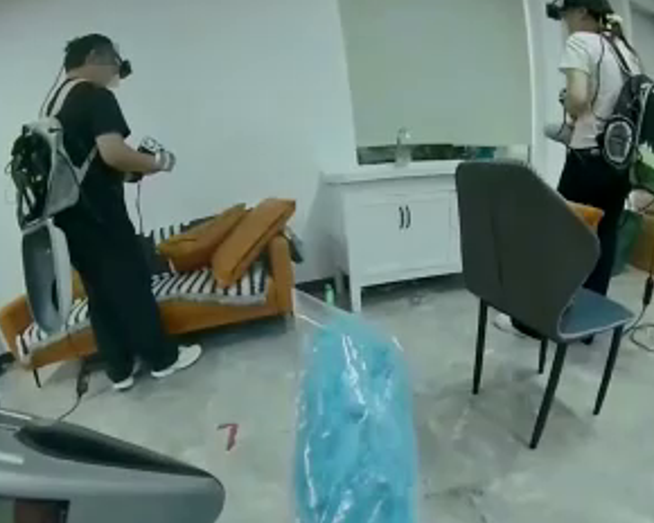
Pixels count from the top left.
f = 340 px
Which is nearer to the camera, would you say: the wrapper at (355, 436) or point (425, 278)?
the wrapper at (355, 436)
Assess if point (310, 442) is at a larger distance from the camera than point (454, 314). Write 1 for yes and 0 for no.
0
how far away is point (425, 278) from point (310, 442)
2.45 m
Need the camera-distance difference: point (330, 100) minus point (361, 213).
0.29 m
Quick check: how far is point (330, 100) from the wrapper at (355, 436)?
2.34 m
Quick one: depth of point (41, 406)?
1.39 m
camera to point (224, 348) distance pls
1.75 m
